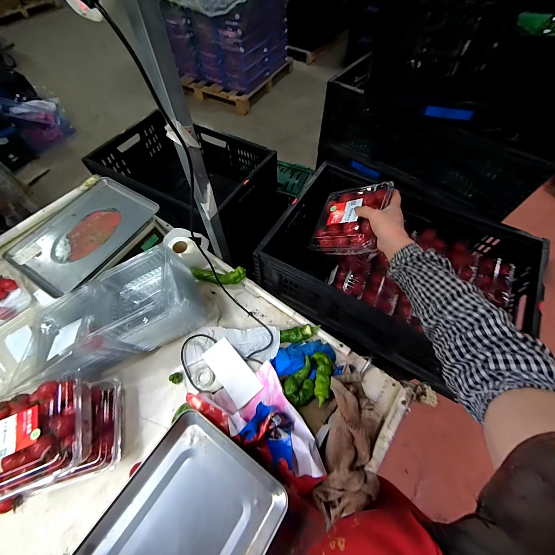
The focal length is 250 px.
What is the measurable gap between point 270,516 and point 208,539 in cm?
11.5

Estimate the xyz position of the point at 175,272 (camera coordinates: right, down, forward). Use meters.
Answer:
(-0.217, -0.010, 0.543)

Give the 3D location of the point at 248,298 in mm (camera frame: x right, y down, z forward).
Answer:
(-79, 56, 696)

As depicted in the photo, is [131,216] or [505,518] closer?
[505,518]

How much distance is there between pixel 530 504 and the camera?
20.3 centimetres

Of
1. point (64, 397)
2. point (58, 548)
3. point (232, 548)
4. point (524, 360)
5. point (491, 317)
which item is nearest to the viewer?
point (524, 360)

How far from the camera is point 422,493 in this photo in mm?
1346

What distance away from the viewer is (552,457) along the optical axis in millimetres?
207

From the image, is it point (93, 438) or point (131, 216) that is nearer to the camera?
point (93, 438)

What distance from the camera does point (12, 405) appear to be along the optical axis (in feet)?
1.564

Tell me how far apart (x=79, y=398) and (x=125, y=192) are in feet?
1.809

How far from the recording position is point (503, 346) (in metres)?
0.310

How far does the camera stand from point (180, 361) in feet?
2.052

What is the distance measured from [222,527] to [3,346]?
69.1 cm

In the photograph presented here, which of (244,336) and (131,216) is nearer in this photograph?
(244,336)

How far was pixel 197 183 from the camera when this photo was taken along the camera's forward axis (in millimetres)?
509

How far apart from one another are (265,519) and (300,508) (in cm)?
8.4

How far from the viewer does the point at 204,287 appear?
706 millimetres

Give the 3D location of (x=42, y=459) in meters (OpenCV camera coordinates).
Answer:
(-0.407, 0.315, 0.442)

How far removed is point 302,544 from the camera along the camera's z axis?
0.473m

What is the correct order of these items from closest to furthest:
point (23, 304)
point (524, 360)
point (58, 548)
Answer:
point (524, 360)
point (58, 548)
point (23, 304)

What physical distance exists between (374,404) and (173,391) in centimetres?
47.2

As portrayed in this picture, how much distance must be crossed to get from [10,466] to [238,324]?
1.636ft
